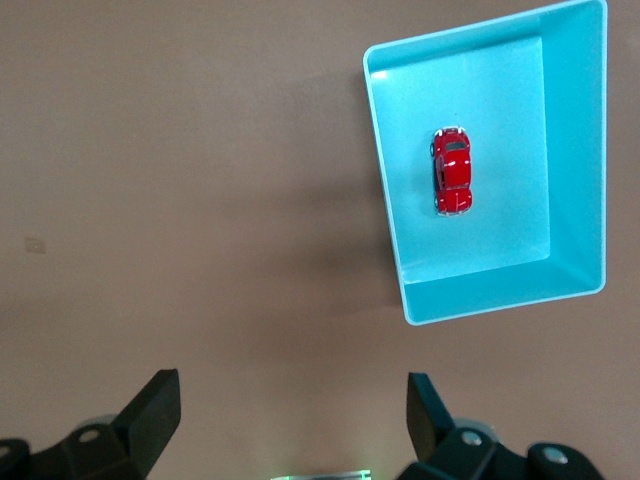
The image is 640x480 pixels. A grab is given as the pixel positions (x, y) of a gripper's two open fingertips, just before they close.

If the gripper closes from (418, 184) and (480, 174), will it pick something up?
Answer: Yes

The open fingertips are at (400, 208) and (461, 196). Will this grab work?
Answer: No

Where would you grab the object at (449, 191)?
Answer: [[421, 161], [475, 180]]

